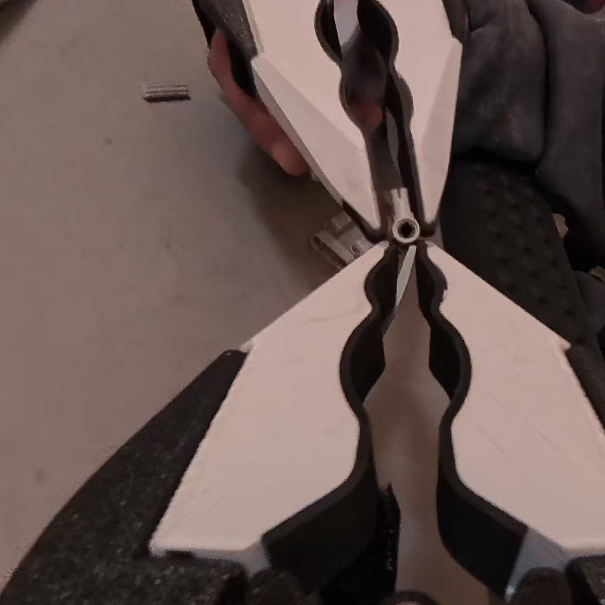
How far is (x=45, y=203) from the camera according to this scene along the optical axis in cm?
20.9

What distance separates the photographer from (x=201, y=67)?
0.301 meters

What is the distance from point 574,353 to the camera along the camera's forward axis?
8.5 cm

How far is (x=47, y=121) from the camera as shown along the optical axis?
23.2 centimetres

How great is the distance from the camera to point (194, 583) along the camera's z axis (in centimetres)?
6.4

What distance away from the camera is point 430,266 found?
0.118 m

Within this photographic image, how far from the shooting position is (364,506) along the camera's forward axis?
0.072 m

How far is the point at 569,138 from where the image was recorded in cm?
33.4

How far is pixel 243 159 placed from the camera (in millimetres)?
271
